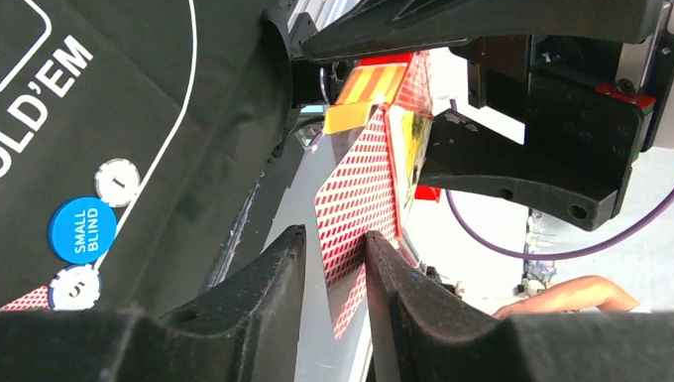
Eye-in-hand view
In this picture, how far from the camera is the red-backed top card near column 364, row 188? 13.5 cm
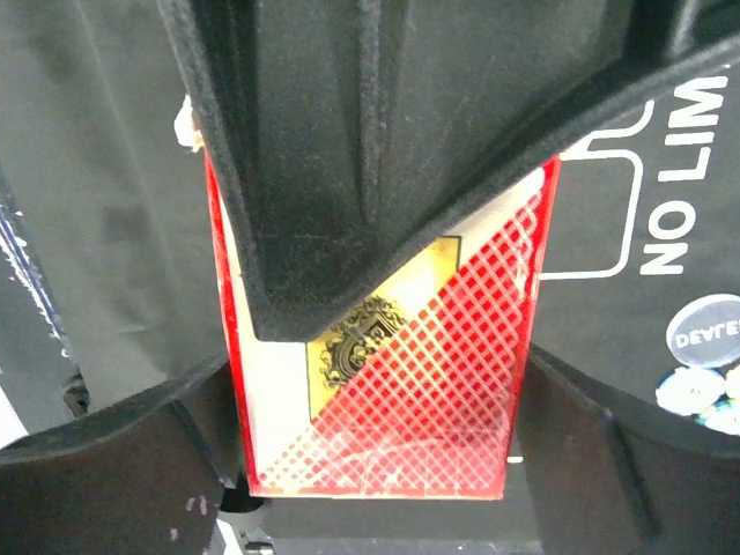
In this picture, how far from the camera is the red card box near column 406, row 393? 11.3 cm
